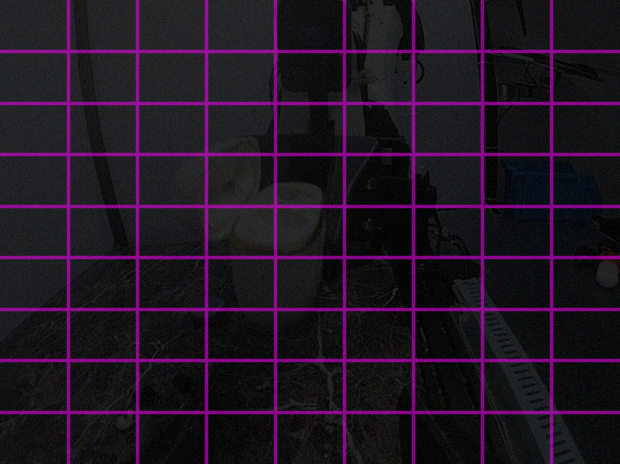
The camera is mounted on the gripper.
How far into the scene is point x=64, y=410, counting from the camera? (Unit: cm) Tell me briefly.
29 cm.

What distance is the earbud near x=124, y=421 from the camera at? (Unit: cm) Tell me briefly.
It's about 28 cm away.

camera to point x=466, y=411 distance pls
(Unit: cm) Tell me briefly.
That's 26 cm.

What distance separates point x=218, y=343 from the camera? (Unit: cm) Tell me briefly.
Maybe 41 cm.

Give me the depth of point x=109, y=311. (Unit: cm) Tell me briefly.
51 cm.

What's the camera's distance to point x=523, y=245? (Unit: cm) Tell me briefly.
Estimated at 53 cm.

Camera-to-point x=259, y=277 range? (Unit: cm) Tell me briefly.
About 8 cm from the camera.

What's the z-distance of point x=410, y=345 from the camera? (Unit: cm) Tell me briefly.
Approximately 36 cm.

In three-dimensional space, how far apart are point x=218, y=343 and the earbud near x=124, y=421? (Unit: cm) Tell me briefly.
They're about 16 cm apart.

